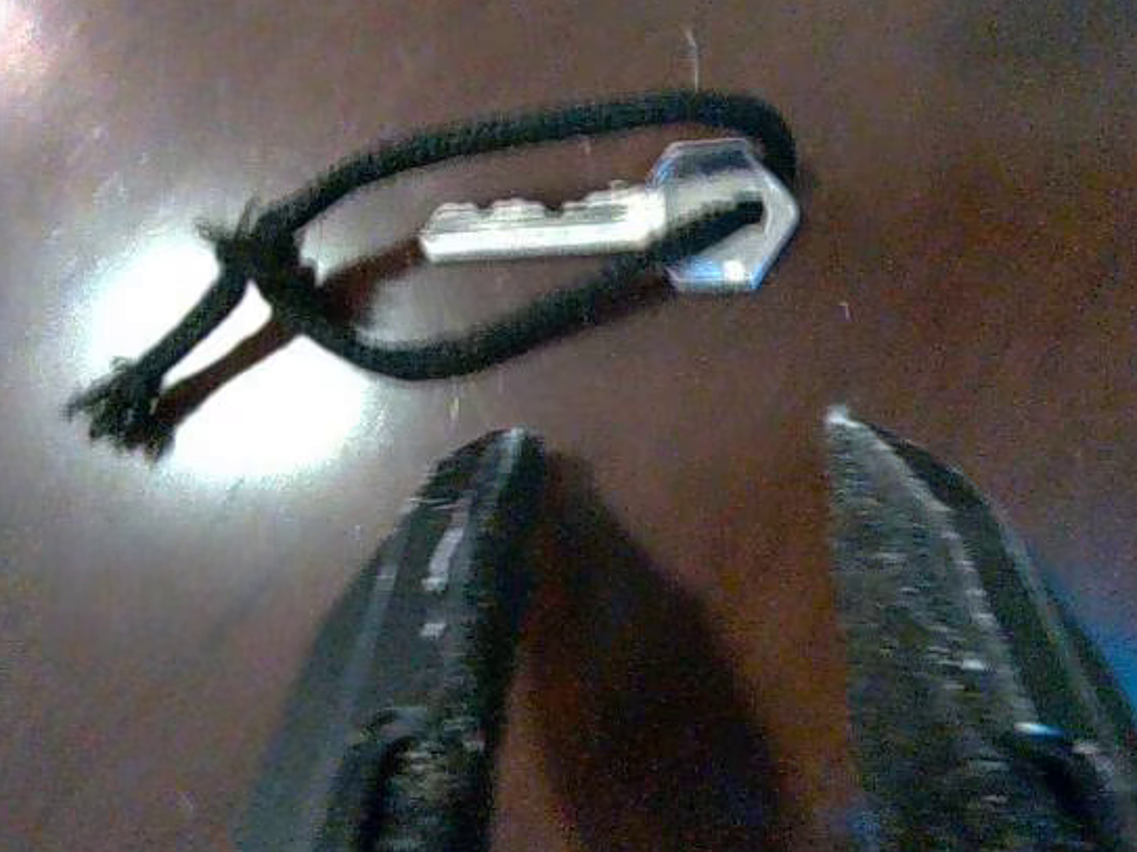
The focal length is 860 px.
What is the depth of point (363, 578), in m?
0.08
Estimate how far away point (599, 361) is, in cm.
13.2
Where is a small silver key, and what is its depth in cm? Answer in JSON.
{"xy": [700, 172], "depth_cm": 13.2}
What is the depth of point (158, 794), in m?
0.12
